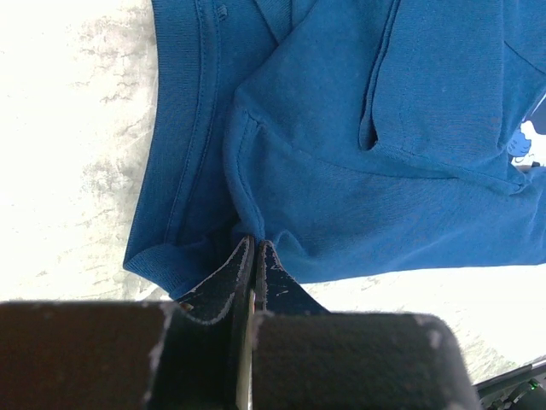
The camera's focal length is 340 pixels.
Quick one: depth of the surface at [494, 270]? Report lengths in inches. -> Roughly 12.9 in
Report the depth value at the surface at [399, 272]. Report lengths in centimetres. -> Roughly 27.1 cm
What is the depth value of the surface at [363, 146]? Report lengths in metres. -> Roughly 0.186 m
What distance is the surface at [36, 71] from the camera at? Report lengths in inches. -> Roughly 5.1 in
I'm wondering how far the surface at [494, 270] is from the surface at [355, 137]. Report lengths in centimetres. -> Roughly 24.7 cm
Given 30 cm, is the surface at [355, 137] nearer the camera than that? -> Yes
